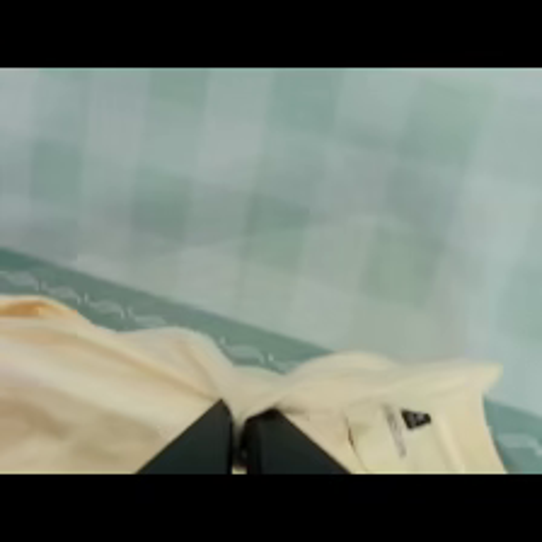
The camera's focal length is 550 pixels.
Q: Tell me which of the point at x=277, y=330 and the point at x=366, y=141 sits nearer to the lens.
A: Pretty sure it's the point at x=366, y=141.
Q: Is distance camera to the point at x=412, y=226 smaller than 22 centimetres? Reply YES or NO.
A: NO.
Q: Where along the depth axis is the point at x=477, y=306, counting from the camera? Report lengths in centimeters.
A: That's 33.1 centimetres.
